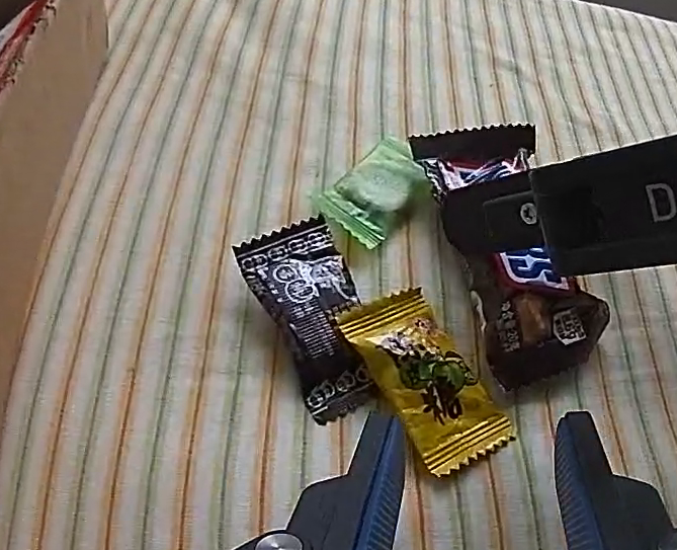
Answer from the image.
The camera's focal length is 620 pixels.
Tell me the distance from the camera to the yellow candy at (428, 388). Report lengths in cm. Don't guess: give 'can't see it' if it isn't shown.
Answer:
14.7 cm
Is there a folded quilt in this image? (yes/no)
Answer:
no
